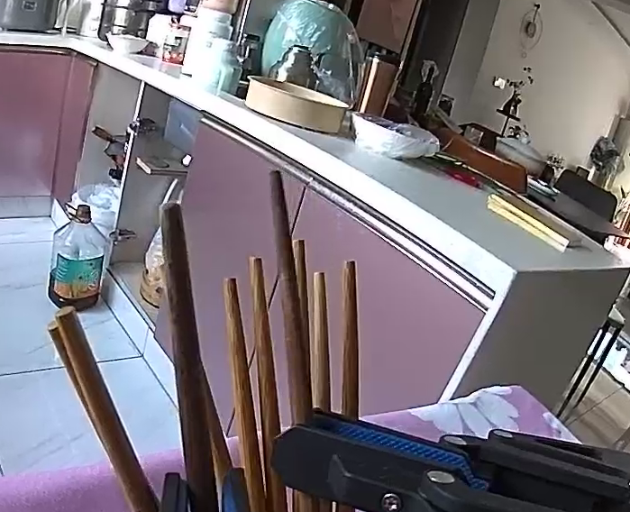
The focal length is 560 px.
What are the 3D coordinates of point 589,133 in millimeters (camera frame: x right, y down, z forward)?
(3138, -1453, 5631)

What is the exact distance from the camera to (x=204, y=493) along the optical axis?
11.4 cm

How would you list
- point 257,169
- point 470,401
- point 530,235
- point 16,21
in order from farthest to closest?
point 16,21, point 257,169, point 530,235, point 470,401

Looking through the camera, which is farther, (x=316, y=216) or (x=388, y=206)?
(x=316, y=216)

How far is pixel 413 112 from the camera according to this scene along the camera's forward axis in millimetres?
2605

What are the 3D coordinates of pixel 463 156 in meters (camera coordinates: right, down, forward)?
(0.499, -0.337, 1.785)

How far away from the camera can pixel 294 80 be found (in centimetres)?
130.5

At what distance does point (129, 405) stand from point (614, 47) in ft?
19.719

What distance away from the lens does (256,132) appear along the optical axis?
42.08 inches

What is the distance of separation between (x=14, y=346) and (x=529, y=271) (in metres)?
1.348

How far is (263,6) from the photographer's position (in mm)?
1631

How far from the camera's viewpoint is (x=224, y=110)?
3.750 ft

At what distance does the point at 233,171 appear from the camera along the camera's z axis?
3.840 ft

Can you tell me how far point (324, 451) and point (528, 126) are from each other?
17.152 feet

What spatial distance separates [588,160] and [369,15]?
3.541 m

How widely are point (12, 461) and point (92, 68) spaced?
1.363 metres

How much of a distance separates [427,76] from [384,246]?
200.6cm

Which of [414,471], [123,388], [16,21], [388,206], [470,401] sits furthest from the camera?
[16,21]

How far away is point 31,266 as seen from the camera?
5.881ft

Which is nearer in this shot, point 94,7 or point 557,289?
point 557,289

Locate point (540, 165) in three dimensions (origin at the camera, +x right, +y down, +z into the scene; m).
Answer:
(0.984, -0.413, 2.253)

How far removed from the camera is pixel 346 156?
3.173 feet

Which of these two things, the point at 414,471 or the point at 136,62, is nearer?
the point at 414,471
